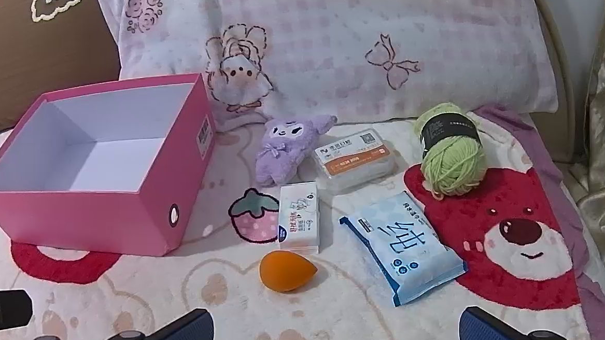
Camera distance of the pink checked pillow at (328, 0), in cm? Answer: 45.4 cm.
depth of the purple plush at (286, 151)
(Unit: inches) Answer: 17.8 in.
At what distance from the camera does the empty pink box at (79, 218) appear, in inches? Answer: 14.2 in.
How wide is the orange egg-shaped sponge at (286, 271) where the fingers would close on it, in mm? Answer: 54 mm.
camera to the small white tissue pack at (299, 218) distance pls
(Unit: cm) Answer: 41.3 cm.
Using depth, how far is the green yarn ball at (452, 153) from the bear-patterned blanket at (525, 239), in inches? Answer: 4.9 in.
